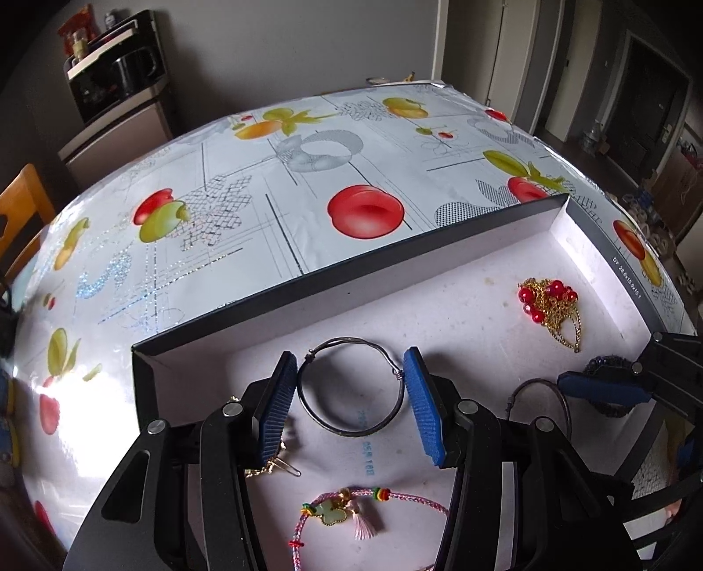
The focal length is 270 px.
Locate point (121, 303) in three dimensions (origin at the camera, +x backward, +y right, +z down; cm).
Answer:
(-15.5, -18.0, 1.0)

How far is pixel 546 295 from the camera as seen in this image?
0.447 feet

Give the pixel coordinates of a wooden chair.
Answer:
(22, 206)

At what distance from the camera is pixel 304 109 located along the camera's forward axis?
30.8cm

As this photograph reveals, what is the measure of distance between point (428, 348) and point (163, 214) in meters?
0.25

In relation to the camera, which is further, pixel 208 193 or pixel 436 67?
pixel 436 67

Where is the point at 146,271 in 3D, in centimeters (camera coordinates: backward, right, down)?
(-17.0, -16.3, -1.5)

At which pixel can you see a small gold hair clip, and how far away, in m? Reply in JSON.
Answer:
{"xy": [281, 465], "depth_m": 0.104}

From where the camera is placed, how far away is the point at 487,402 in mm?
117

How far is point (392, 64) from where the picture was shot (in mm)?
986

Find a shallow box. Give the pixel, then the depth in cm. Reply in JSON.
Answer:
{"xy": [395, 259], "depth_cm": 12.7}

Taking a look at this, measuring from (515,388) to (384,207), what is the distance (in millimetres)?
150

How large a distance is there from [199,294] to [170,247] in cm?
6.3

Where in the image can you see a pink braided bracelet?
(343, 511)

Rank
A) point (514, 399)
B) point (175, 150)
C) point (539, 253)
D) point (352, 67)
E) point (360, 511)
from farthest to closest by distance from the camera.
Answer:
point (352, 67)
point (175, 150)
point (539, 253)
point (514, 399)
point (360, 511)

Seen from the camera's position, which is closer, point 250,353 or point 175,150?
point 250,353

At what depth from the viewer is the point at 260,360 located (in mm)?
131

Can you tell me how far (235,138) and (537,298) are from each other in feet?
1.14

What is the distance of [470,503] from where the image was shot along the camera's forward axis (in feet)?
0.14

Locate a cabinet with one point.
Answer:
[127,127]

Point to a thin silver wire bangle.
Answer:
(342, 340)

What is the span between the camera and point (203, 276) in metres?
0.17

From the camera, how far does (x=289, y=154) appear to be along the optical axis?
24.0 cm
